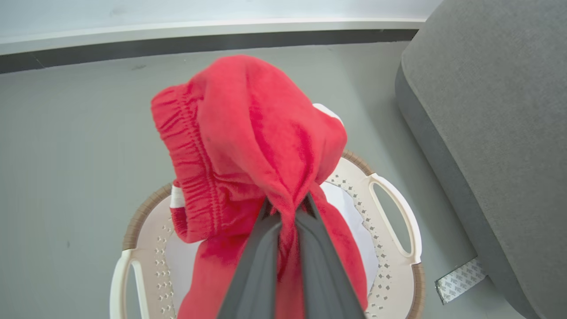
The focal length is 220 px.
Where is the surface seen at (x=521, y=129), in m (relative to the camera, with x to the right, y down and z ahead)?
(0.324, -0.055, 0.278)

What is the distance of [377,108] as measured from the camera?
546 mm

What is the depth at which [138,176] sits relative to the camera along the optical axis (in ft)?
1.258

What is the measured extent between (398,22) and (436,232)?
57.4 centimetres

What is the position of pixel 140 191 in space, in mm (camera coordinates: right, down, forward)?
(-252, 38, 374)

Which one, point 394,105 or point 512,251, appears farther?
point 394,105

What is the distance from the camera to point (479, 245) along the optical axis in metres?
0.385

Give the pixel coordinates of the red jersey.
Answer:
(248, 146)

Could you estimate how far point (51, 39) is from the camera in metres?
0.383

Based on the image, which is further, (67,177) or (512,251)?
(67,177)

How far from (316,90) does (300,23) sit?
0.541 feet

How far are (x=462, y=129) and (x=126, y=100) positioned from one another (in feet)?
2.086

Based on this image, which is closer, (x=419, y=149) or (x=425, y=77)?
(x=425, y=77)

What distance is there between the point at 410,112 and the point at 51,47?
29.28 inches

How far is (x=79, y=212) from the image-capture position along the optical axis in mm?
345

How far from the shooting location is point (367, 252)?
0.319 meters

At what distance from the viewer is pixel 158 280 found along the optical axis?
23.2cm

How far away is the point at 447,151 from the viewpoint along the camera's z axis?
15.47 inches
